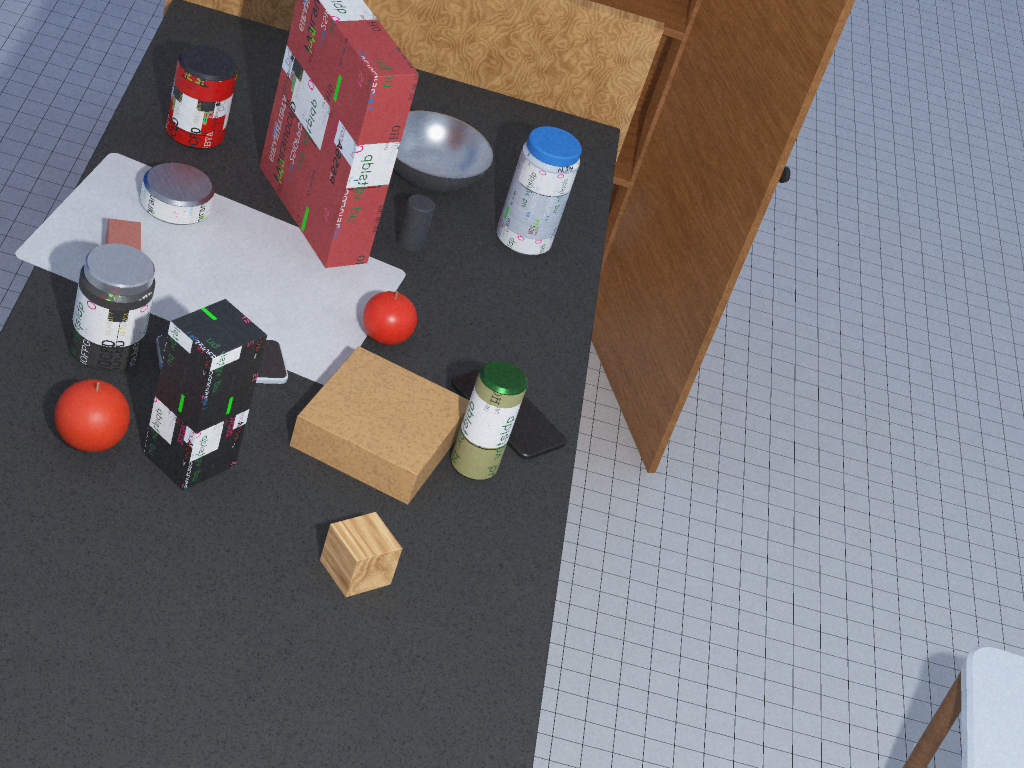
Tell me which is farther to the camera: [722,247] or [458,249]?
[722,247]

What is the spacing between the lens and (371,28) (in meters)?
2.338

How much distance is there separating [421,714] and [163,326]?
1.923 ft

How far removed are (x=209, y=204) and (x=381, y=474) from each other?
47.0 cm

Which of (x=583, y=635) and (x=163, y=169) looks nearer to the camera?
(x=163, y=169)

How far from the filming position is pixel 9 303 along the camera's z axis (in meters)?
3.435

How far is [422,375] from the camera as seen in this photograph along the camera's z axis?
2.330 meters

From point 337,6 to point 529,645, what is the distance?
793 millimetres

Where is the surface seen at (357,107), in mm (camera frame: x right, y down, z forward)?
(-175, -313, 2307)

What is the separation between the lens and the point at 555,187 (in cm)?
249.1

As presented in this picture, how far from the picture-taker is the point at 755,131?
319.4 centimetres

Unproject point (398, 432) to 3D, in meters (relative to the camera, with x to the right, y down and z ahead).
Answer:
(-0.121, 0.052, 2.176)

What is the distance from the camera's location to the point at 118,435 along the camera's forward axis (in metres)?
2.074

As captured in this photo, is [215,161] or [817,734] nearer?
[215,161]

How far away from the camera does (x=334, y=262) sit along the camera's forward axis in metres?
2.433

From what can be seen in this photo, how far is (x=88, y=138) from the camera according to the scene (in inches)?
151.44

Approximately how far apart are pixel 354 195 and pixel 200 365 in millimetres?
446
